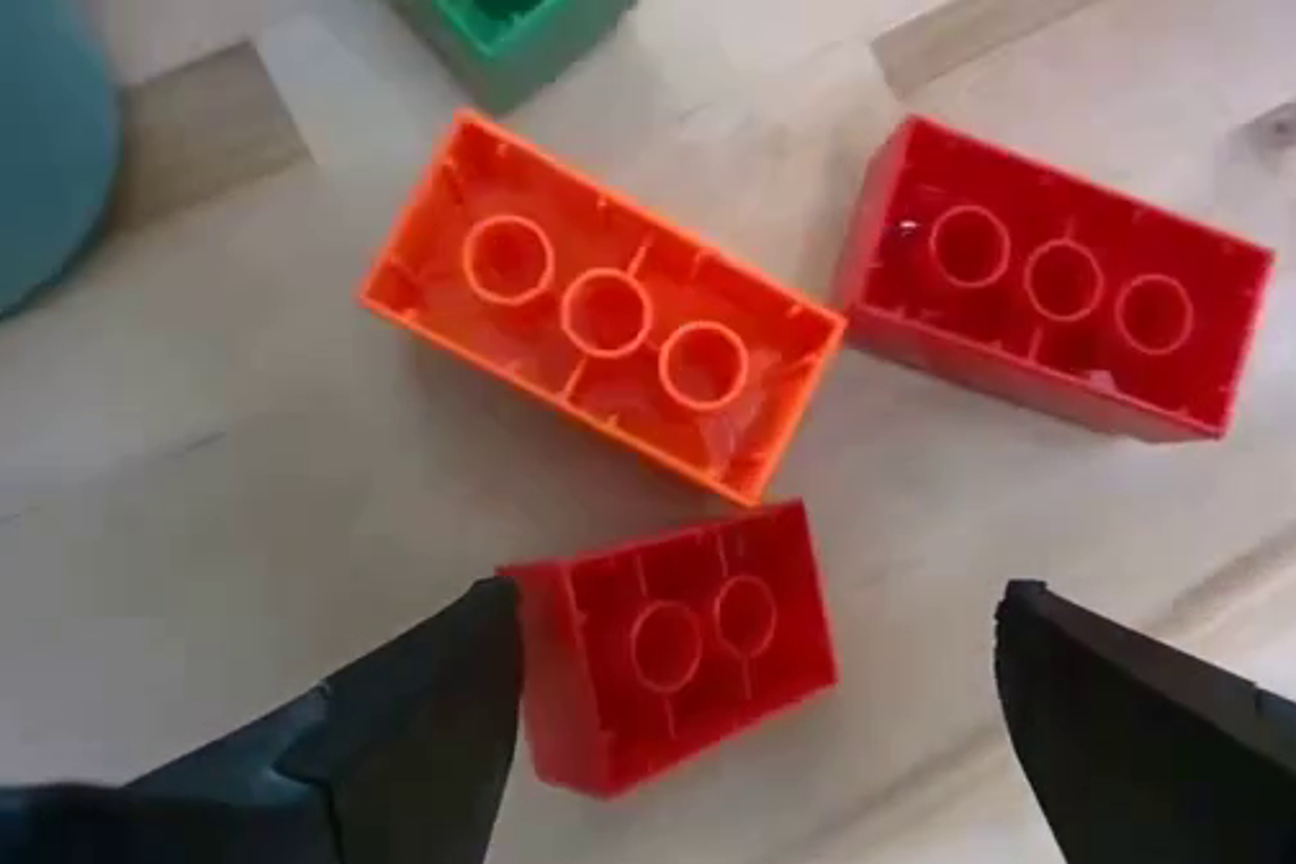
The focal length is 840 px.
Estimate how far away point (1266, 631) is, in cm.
15.5
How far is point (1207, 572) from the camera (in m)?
0.15
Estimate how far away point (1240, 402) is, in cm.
15.5
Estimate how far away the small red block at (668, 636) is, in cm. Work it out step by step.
Real size: about 3.0 cm
Edge pixels: (646, 540), (697, 755)
Apparent size = sqrt((697 - 646)^2 + (755 - 540)^2) = 221 px
Distance from the camera = focal length * real size / apparent size = 840 * 3.0 / 221 = 11.4 cm
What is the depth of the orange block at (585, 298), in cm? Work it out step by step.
Real size: about 6.2 cm
Edge pixels: (410, 204), (801, 416)
Apparent size = sqrt((801 - 410)^2 + (416 - 204)^2) = 445 px
Distance from the camera = focal length * real size / apparent size = 840 * 6.2 / 445 = 11.7 cm
